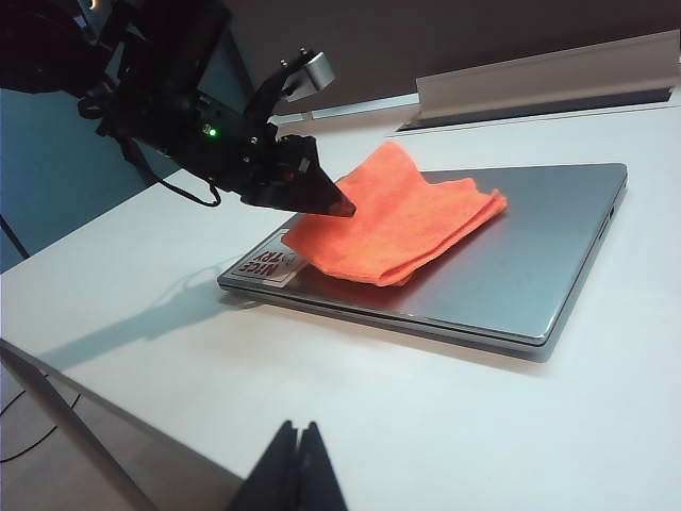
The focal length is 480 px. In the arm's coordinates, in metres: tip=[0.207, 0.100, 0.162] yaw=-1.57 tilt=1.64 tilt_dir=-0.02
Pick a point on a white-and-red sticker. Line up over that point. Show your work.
White-and-red sticker: pixel (271, 261)
Spot straight below the gripper: below the picture
Gap right in the picture ≈ -0.115 m
Gap up in the picture ≈ 0.353 m
Picture right, in the arm's axes = (cos(yaw), sin(yaw)) = (cos(-1.57), sin(-1.57)) = (0.001, -1.000)
Picture up, in the arm's axes = (-sin(yaw), cos(yaw)) = (1.000, 0.001)
Move = gap right × picture right + gap up × picture up = -0.115 × (0.001, -1.000) + 0.353 × (1.000, 0.001) = (0.353, 0.115) m
Goal = tip + move = (0.207, 0.100) + (0.353, 0.115) = (0.560, 0.215) m
Length of the move = √(0.353² + 0.115²) = 0.371 m
Lined up already (within 0.02 m)? 0.371 ≥ 0.02, so no
